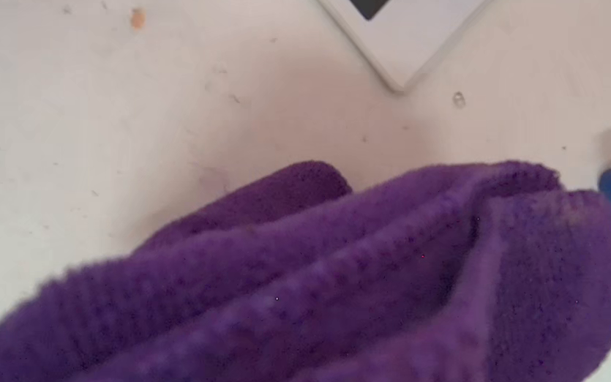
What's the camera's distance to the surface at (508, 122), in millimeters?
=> Around 200 millimeters.
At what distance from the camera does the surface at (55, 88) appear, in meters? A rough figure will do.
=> 0.20 meters from the camera.
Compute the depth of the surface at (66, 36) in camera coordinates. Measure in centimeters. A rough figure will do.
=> Around 20 centimeters.
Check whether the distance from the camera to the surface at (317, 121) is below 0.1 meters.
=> No.
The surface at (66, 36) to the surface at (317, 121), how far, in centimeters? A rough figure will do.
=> My estimate is 10 centimeters.
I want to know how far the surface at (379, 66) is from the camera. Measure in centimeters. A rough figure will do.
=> Approximately 20 centimeters.
